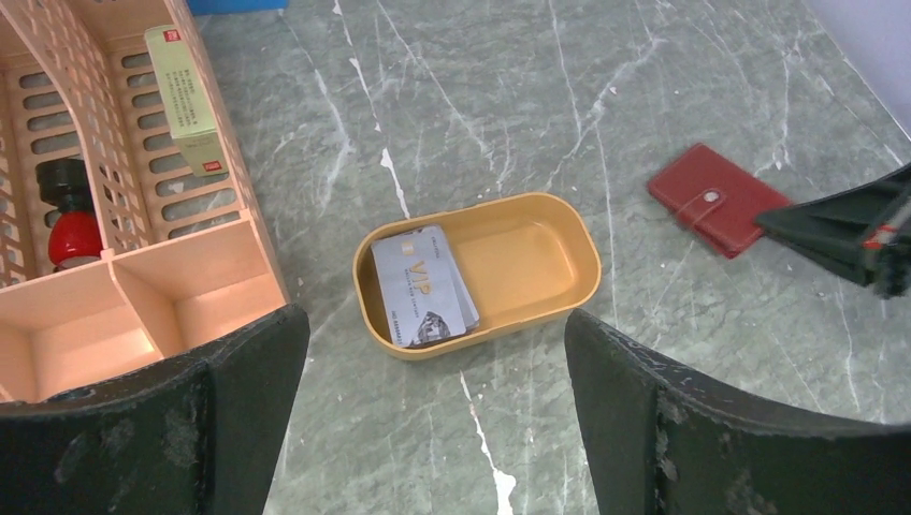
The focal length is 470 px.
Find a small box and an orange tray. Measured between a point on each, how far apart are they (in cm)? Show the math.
Small box: at (188, 109), depth: about 34.9 cm
Orange tray: at (520, 240), depth: about 41.0 cm
Gap in the image plane: about 27.8 cm
Depth gap = 41.0 - 34.9 = 6.1 cm
Straight-line distance = sqrt(gap in the image plane^2 + depth gap^2) = sqrt(27.8^2 + 6.1^2) = 28.5 cm
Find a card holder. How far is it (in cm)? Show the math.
Location: (710, 193)
Opposite edges: (670, 164), (762, 232)
Size in the image = sqrt((762 - 670)^2 + (232 - 164)^2) = 114 px
Actual size: about 10.3 cm
Depth = focal length * actual size / size in the image = 470 * 10.3 / 114 = 42.5 cm
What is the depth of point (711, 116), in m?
0.509
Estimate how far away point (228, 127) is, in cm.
37.6
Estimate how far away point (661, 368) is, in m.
0.093
